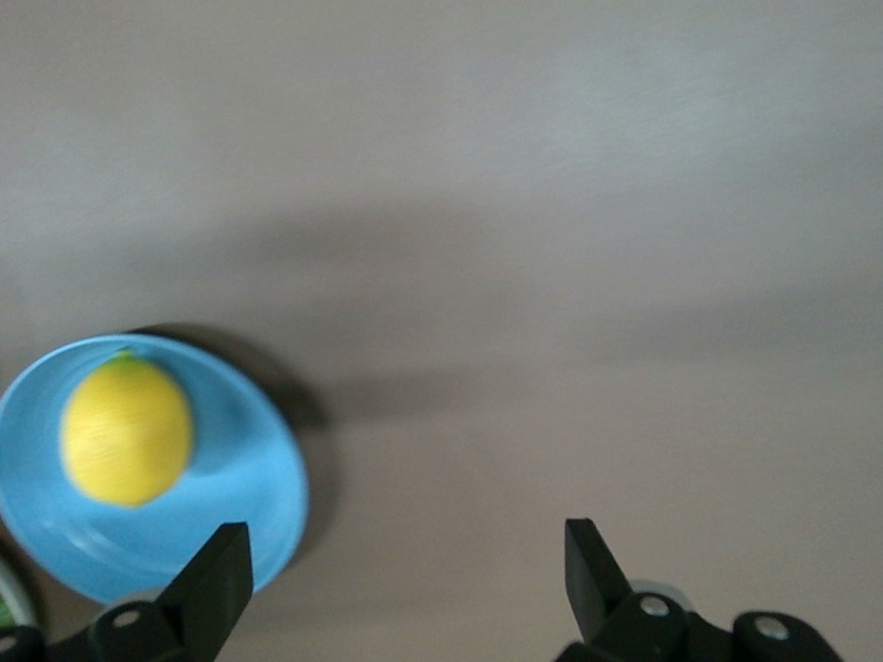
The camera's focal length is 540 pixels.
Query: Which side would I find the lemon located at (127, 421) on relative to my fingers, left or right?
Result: left
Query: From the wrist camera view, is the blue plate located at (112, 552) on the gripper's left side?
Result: Yes.
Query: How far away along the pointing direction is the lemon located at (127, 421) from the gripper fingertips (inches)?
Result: 5
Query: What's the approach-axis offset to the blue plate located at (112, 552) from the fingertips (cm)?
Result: 19
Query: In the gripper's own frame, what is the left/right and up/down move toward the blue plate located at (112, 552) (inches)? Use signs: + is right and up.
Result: (-9, -5)
